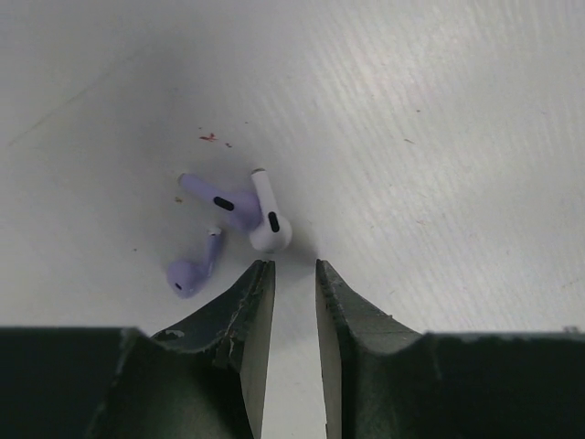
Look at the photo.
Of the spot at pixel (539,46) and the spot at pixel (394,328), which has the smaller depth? the spot at pixel (394,328)
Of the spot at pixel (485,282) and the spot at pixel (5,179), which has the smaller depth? the spot at pixel (5,179)
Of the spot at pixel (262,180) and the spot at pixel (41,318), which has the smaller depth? the spot at pixel (262,180)
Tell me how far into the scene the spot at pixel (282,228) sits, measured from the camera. around 5.7 inches
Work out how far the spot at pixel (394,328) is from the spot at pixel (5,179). around 5.7 inches
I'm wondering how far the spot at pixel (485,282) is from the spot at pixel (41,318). around 7.9 inches
